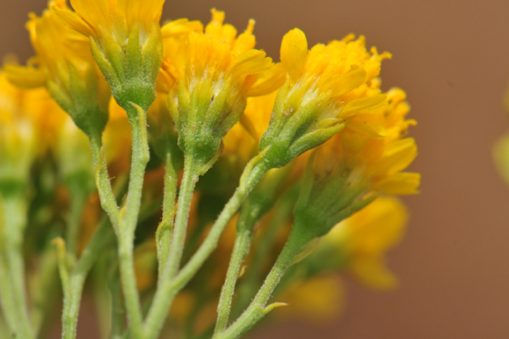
**Question:** How far back from the lens is the hairy stem located at <167, 215> (inches)? Return JSON.
**Answer:** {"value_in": 1.8}

**Question:** how far the green flower stem located at <246, 237> from the hairy stem located at <167, 215>
I need it in inches. Return JSON.
**Answer:** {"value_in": 0.2}

**Question:** How far is the green flower stem located at <246, 237> from where the picture was taken (inches)? Return JSON.
**Answer:** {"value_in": 1.9}

**Question:** In three-dimensional space, how far apart are the surface at <211, 77> and the yellow petal located at <294, 53> (inches)? Return JSON.
**Answer:** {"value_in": 0.2}

**Question:** Calculate the distance from the surface at <16, 123> to the surface at <348, 78>. I need it in inches. Return JSON.
**Answer:** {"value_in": 1.1}

**Question:** i need the depth for the yellow petal located at <294, 53>
I need it in inches. Return JSON.
**Answer:** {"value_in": 1.9}

**Question:** What's the depth to the surface at <348, 78> (inches)? Return JSON.
**Answer:** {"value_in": 1.9}

**Question:** From where this photo was taken, how far away is the surface at <16, 123> (inches)? Return JSON.
**Answer:** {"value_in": 2.5}

